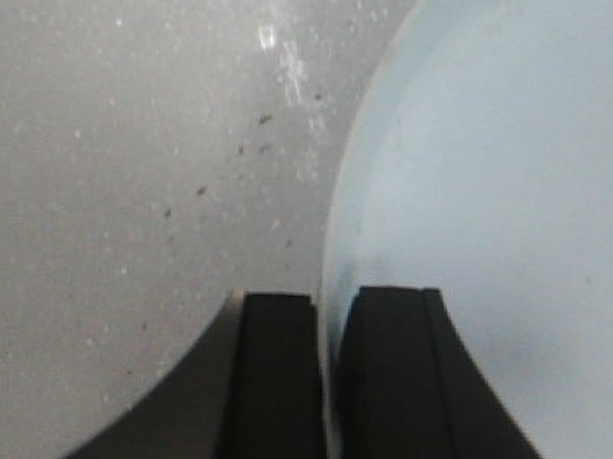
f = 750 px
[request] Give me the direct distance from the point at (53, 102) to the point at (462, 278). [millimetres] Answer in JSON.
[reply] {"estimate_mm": 83}
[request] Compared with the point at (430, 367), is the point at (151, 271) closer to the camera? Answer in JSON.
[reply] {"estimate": false}
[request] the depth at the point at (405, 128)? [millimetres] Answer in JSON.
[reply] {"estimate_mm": 141}
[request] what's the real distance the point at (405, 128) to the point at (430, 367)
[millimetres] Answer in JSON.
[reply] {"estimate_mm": 58}
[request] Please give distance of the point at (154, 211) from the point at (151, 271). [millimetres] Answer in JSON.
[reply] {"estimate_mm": 11}
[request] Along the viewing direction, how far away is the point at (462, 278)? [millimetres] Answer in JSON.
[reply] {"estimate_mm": 140}
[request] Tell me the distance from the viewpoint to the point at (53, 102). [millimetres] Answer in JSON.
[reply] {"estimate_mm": 141}
